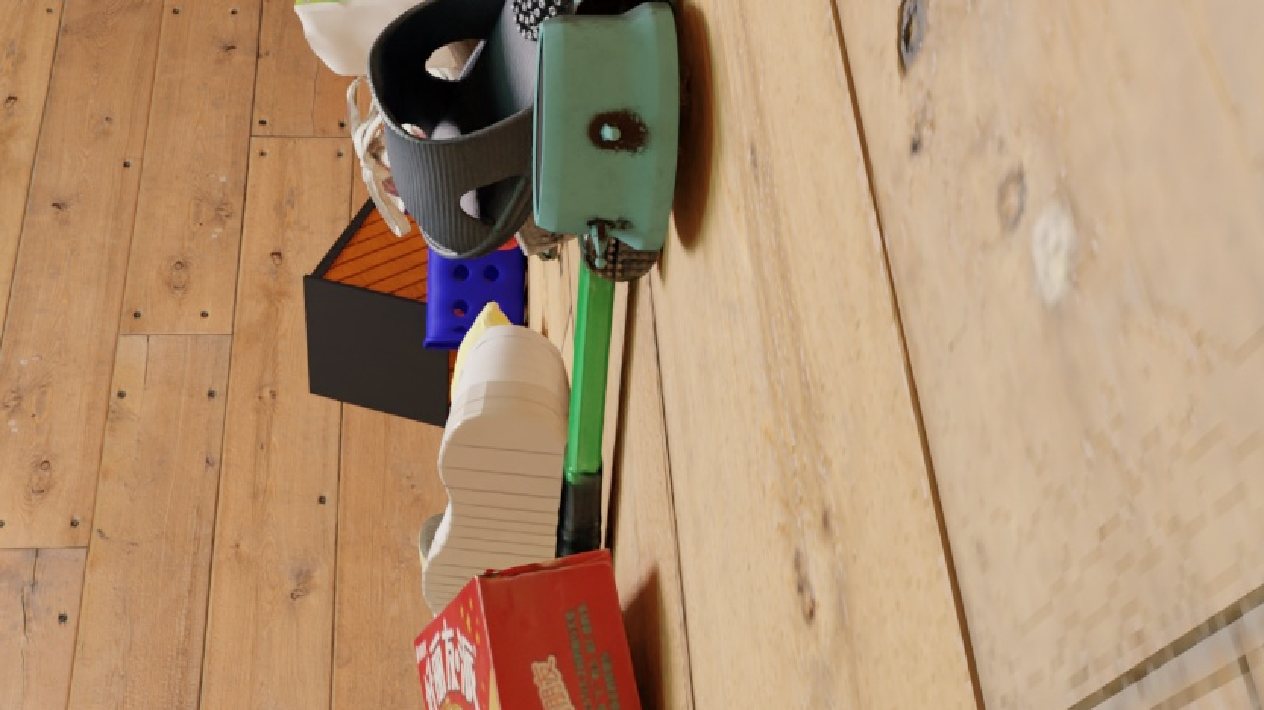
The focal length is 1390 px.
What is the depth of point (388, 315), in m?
1.275
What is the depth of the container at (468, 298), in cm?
118.7
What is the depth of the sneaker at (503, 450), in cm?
86.3
